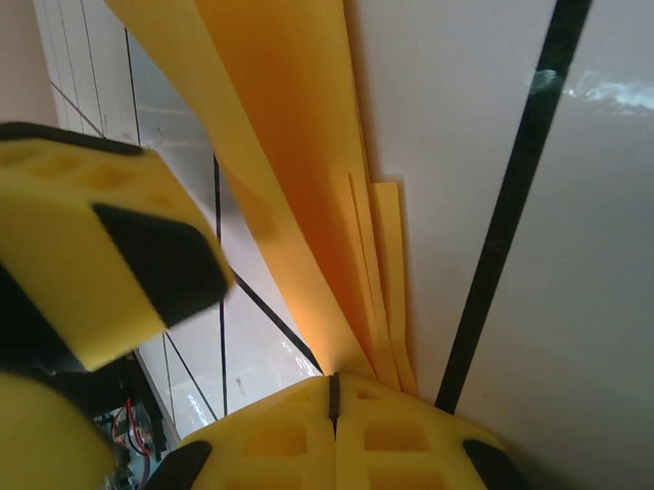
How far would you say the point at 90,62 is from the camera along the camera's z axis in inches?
10.67

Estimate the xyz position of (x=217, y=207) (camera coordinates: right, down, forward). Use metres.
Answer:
(-0.038, -0.015, 0.142)

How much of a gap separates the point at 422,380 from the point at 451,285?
0.87 inches

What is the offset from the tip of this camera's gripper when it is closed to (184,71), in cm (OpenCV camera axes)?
(-3.9, -8.1, 1.2)

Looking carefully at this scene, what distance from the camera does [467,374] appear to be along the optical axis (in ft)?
0.224

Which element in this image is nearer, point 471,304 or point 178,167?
point 471,304

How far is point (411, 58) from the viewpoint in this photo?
63 millimetres

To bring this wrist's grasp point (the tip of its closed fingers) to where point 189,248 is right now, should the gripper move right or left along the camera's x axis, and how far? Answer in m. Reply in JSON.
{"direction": "left", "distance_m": 0.026}

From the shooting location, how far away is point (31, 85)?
1.671ft

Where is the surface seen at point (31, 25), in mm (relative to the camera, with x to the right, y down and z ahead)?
(-358, -272, 486)

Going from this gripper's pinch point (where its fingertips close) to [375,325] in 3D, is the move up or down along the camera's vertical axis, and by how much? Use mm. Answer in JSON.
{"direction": "up", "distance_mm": 19}

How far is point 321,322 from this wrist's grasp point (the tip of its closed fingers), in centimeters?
1.8

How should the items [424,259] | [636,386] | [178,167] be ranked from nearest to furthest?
1. [636,386]
2. [424,259]
3. [178,167]

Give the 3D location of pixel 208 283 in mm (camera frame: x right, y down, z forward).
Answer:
(-22, 6, 75)

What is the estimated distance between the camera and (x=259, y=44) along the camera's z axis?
84 mm

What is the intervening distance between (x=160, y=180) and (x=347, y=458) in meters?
0.063

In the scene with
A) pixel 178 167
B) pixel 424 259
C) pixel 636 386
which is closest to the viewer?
pixel 636 386

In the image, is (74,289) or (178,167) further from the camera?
(178,167)

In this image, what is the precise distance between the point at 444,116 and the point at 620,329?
3.7cm

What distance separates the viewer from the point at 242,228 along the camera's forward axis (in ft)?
0.422

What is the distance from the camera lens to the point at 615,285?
4.7cm

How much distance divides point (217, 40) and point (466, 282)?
0.076 meters

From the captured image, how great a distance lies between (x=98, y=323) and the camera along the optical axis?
0.288 ft

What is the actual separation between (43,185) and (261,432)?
0.198ft

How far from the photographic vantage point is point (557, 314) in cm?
5.3

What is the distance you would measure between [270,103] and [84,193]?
41mm

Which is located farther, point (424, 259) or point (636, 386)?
point (424, 259)
